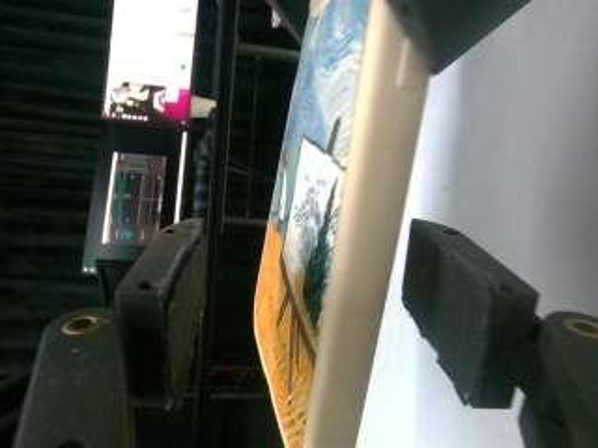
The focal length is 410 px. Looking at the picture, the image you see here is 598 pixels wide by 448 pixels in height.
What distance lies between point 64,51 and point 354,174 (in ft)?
7.15

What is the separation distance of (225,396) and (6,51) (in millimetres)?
1789

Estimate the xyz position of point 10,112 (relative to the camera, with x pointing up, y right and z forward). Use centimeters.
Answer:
(49.7, -128.8, 171.3)

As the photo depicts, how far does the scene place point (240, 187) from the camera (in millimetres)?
1786

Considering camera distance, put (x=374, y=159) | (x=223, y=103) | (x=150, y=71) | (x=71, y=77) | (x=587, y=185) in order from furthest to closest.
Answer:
(x=71, y=77), (x=150, y=71), (x=223, y=103), (x=587, y=185), (x=374, y=159)

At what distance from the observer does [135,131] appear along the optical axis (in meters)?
1.56

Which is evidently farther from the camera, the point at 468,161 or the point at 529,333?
the point at 468,161

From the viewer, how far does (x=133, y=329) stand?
73 millimetres

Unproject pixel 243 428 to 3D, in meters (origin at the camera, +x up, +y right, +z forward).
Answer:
(-0.625, -0.170, 1.225)

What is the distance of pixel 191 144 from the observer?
158.6 centimetres

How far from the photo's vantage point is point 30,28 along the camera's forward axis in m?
1.77

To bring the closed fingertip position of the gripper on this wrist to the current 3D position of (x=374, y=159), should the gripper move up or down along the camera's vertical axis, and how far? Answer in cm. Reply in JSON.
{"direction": "up", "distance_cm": 1.9}

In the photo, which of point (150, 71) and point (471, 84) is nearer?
point (471, 84)

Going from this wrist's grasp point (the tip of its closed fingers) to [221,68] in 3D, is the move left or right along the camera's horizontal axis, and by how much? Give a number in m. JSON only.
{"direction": "left", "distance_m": 0.239}

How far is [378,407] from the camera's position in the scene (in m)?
0.27

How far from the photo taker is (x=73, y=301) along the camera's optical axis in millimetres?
1678

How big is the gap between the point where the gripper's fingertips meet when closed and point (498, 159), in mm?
113

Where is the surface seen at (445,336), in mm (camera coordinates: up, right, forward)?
(-24, 31, 88)

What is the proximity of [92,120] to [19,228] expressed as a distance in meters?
0.57

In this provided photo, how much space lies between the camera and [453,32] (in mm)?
62

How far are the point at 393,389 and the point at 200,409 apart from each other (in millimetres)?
1014

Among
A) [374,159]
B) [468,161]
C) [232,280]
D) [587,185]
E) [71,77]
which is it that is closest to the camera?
[374,159]

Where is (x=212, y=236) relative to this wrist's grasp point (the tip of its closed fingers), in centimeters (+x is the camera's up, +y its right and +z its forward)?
(-2.7, -25.1, 103.1)

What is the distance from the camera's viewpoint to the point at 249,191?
179.1cm

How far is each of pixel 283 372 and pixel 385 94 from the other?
0.255ft

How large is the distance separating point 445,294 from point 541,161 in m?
0.10

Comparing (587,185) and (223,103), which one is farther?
(223,103)
